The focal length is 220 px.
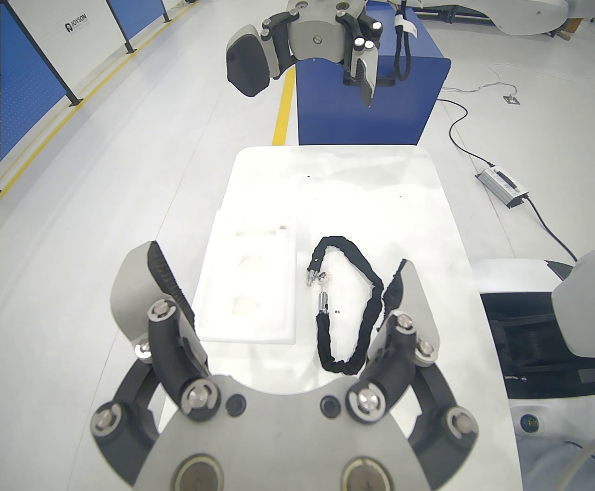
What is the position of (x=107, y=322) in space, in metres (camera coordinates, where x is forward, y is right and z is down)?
(1.104, -0.915, 0.374)

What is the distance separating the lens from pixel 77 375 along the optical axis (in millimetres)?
983

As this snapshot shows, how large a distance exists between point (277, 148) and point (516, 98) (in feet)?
8.603

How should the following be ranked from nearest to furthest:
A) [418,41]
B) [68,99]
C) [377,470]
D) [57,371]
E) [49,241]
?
1. [377,470]
2. [418,41]
3. [57,371]
4. [49,241]
5. [68,99]

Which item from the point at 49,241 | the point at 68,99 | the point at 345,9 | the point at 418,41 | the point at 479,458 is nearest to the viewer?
the point at 345,9

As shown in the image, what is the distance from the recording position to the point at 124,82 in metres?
2.579

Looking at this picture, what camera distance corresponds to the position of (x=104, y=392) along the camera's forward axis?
0.940m

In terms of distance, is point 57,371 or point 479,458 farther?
point 57,371

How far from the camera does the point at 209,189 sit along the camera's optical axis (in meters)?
1.509

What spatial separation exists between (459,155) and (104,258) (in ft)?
8.012

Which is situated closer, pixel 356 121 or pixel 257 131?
pixel 356 121

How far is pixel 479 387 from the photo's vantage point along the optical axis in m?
0.354

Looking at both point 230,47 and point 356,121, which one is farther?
point 356,121

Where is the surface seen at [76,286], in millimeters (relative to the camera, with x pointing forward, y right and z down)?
(1228, -1208, 211)

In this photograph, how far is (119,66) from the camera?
289.8cm

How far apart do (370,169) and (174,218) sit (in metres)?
1.229

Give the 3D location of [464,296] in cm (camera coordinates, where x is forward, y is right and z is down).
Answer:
(43.5, 36.4, 9.5)

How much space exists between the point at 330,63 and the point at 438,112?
1789mm

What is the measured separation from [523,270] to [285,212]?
0.841 meters

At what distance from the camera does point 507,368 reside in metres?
0.617

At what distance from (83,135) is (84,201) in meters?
1.042

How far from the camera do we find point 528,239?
1.140 m

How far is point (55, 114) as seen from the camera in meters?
2.362
